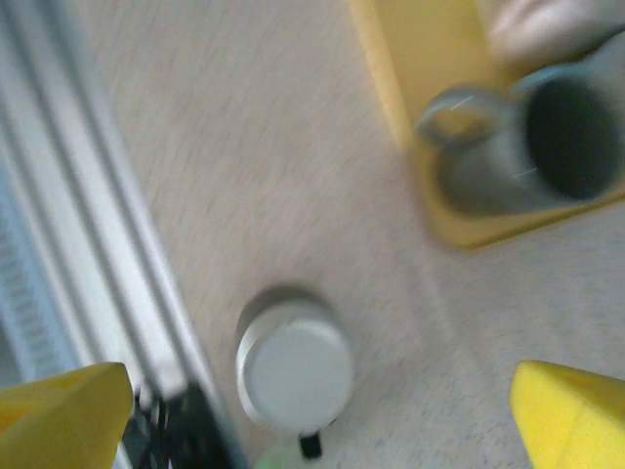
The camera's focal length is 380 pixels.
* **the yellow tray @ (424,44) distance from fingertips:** 33.5 cm
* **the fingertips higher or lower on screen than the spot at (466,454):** higher
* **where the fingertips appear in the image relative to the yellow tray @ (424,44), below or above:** below
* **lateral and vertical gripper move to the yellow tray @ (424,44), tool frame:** 9.5 cm right and 7.8 cm up
